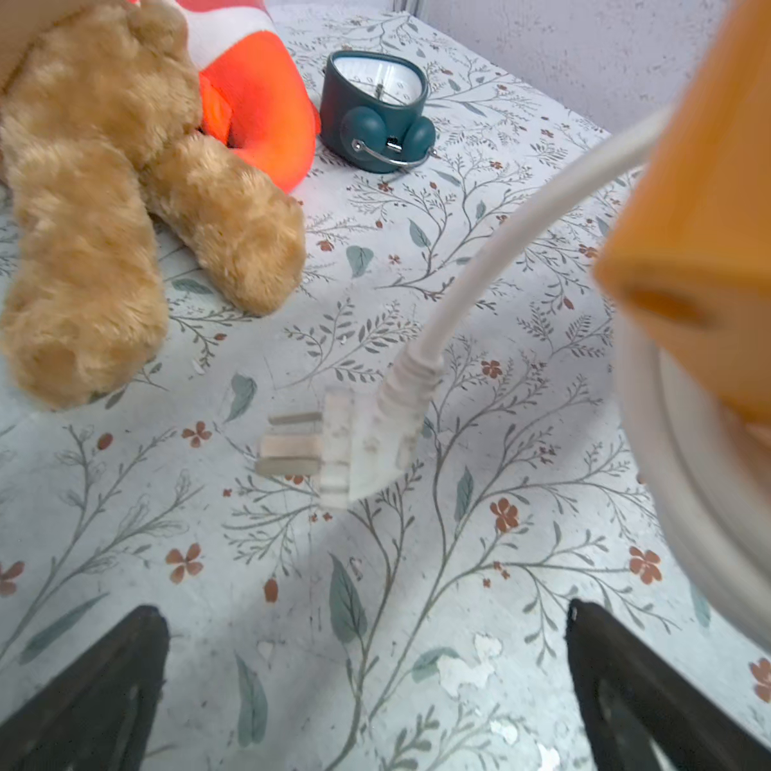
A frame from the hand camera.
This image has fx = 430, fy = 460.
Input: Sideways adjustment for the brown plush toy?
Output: Just about 13.3 cm left.
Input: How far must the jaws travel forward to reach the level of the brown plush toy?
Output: Estimated 14.5 cm.
